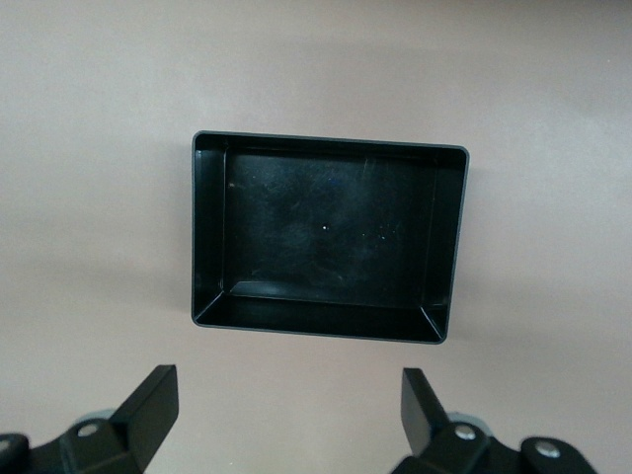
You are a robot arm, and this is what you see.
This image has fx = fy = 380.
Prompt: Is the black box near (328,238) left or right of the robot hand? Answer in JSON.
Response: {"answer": "right"}

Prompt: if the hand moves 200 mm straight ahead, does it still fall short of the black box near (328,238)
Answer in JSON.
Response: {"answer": true}

